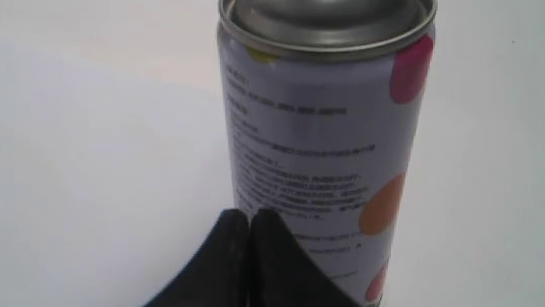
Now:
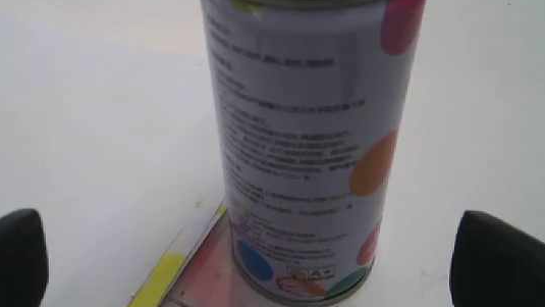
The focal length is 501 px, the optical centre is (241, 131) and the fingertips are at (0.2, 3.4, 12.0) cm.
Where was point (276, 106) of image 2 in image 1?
[289, 150]
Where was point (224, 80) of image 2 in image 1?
[239, 123]
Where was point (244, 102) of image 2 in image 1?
[258, 144]
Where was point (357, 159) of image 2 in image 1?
[366, 200]
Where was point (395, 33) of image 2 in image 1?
[403, 84]
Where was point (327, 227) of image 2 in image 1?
[337, 265]
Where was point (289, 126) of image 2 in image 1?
[301, 168]
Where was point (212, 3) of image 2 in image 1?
[229, 52]
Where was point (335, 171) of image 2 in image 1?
[345, 212]
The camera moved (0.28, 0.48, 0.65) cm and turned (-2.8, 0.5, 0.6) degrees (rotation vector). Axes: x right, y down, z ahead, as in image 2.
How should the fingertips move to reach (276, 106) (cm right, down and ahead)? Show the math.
In image 1: (289, 150)
Lens distortion: small
Corrected for the turn = (289, 150) rotated by (2.8, -0.5, -0.6) degrees = (285, 125)
Shift in y = 125 - 106 = 19 px
Pixels from centre = 125 - 131 = -6 px
Depth = (focal length * move down - pixels from centre * move ahead) / shift = (501 * 0.48 - (-6) * 0.65) / 19 = (240.48 - (-3.9)) / 19 = 244.38 / 19 = 12.9 cm
Right of the camera = (x - centre x) * depth / focal length = (276 - 241) * 12.9 / 501 = 0.9 cm
Down from the camera = (y - centre y) * depth / focal length = (106 - 131) * 12.9 / 501 = -0.6 cm
Offset = (right, down, depth) - fingertips = (0.9, -0.6, 12.9) - (0.2, 3.4, 12.0) = (0.7, -4.0, 0.9) cm
Would closing now pinch that exact spot? no
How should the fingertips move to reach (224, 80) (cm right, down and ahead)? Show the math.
In image 1: (239, 123)
Lens distortion: small
Corrected for the turn = (239, 123) rotated by (2.8, -0.5, -0.6) degrees = (234, 99)
Shift in y = 99 - 80 = 19 px
Pixels from centre = 99 - 131 = -32 px
Depth = (focal length * move down - pixels from centre * move ahead) / shift = (501 * 0.48 - (-32) * 0.65) / 19 = (240.48 - (-20.8)) / 19 = 261.28 / 19 = 13.8 cm
Right of the camera = (x - centre x) * depth / focal length = (224 - 241) * 13.8 / 501 = -0.5 cm
Down from the camera = (y - centre y) * depth / focal length = (80 - 131) * 13.8 / 501 = -1.4 cm
Offset = (right, down, depth) - fingertips = (-0.5, -1.4, 13.8) - (0.2, 3.4, 12.0) = (-0.7, -4.8, 1.8) cm
Would closing now pinch that exact spot? no
